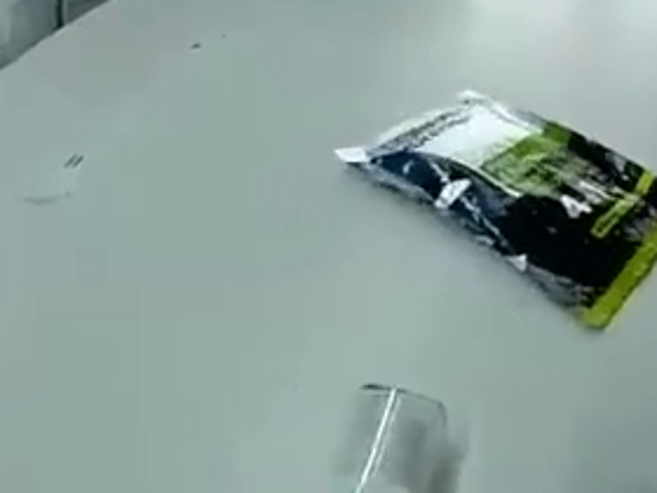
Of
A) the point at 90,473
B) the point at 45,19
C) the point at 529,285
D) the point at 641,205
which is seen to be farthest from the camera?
the point at 45,19

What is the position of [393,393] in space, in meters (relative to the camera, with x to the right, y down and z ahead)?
(0.019, 0.042, 0.138)

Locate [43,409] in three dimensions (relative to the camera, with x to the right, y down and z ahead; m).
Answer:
(-0.127, 0.065, 0.184)

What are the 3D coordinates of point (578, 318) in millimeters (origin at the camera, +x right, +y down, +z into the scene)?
(98, 23, 176)

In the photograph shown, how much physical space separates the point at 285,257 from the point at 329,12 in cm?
36.8

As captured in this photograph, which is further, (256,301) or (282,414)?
(256,301)

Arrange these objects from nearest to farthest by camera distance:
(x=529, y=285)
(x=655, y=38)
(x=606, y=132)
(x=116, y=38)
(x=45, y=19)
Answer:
1. (x=529, y=285)
2. (x=606, y=132)
3. (x=655, y=38)
4. (x=116, y=38)
5. (x=45, y=19)

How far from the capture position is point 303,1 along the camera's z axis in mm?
543

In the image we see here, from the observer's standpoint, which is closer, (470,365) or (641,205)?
(470,365)

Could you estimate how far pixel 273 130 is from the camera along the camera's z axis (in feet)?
1.017

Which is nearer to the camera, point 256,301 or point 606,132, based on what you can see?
point 256,301

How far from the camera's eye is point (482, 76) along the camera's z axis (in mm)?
333

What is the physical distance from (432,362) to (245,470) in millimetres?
77

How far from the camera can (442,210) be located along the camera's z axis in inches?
8.88

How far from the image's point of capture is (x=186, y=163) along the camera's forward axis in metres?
0.301

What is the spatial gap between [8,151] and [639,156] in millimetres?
517

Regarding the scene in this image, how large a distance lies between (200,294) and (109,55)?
0.485 meters

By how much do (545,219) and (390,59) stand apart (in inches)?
8.30

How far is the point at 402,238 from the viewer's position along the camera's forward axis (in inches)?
8.69

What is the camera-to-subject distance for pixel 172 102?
37.9 cm

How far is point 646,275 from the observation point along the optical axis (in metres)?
0.187

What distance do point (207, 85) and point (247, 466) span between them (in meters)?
0.322

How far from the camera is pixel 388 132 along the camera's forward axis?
11.25 inches
